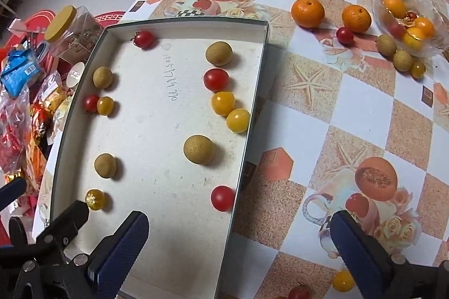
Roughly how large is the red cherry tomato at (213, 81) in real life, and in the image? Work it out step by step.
Real size ≈ 2.3 cm
Opposite edges: (210, 90), (220, 68)
Size in the image = √((220 - 210)² + (90 - 68)²) = 24 px
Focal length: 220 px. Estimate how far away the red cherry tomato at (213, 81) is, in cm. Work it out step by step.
Depth = focal length × real size / size in the image = 220 × 2.3 / 24 = 21.1 cm
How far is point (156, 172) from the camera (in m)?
0.201
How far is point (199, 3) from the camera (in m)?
0.240
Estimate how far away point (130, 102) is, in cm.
21.9
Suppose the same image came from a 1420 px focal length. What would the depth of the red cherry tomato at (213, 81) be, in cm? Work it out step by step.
Depth = focal length × real size / size in the image = 1420 × 2.3 / 24 = 136.1 cm
